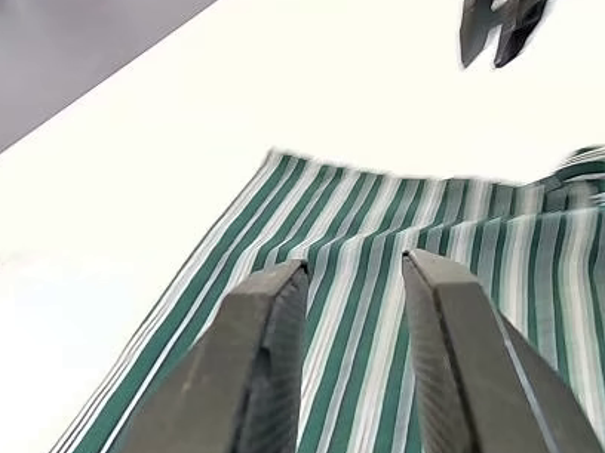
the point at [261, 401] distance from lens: 61 mm
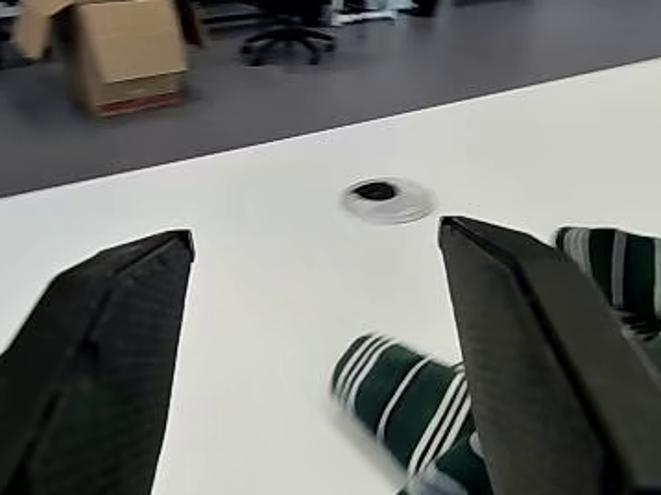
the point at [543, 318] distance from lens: 67 mm
